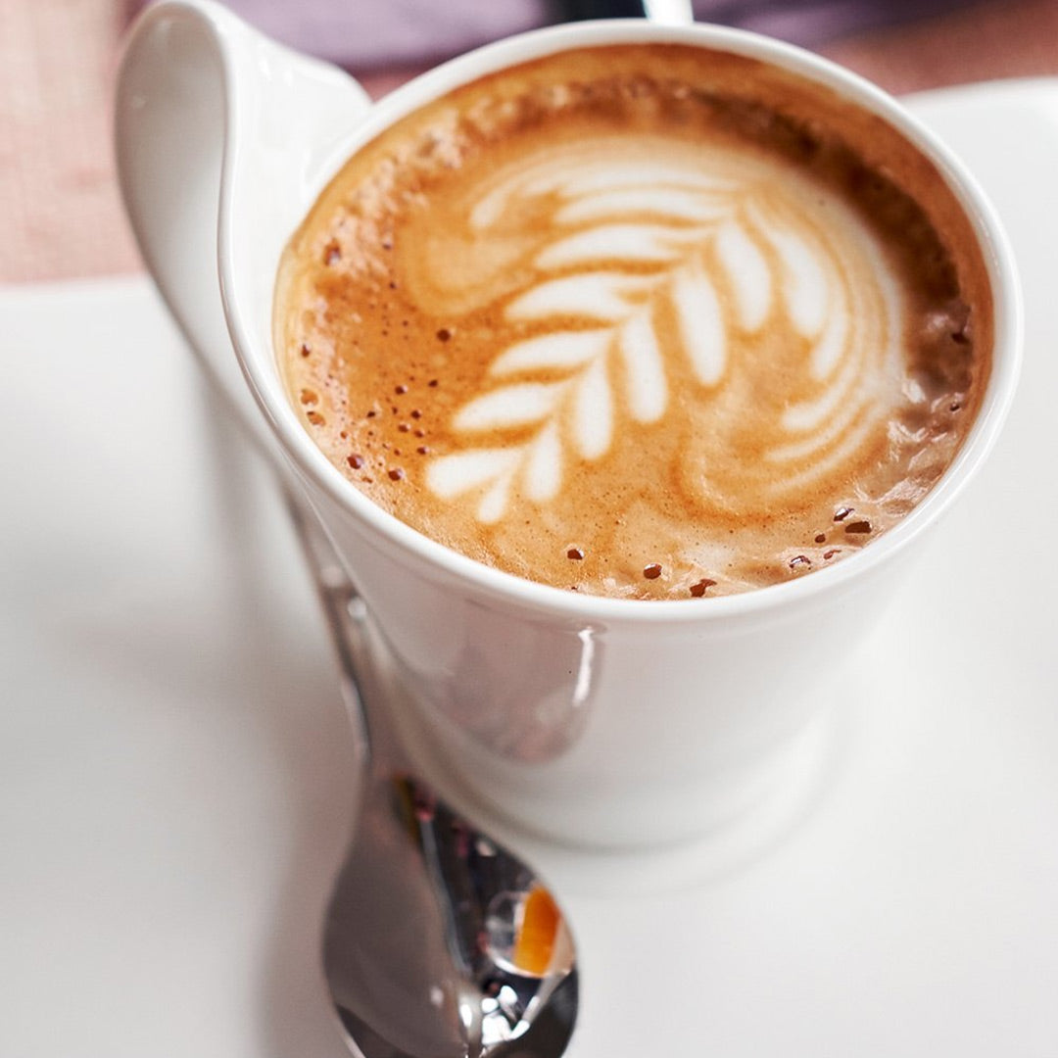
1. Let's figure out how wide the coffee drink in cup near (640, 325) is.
3.3 in.
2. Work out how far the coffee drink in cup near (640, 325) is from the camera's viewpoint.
9.8 in.
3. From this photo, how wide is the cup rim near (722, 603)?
3.1 in.
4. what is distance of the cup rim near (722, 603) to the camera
8.1 in.
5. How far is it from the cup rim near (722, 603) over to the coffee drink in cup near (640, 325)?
2.1 in.
